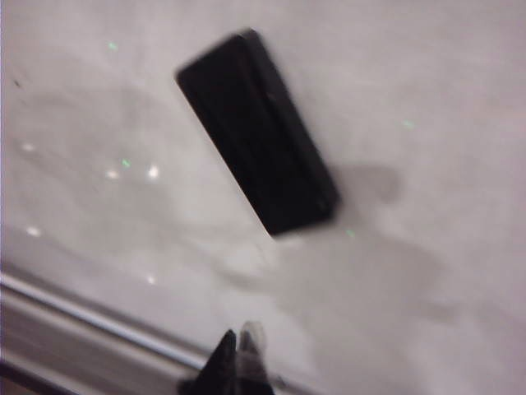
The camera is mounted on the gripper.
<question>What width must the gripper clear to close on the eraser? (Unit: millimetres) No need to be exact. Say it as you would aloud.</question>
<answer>fifty-seven millimetres</answer>
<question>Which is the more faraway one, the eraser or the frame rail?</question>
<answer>the frame rail</answer>
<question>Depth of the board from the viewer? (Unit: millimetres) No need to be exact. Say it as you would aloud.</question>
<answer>two hundred six millimetres</answer>
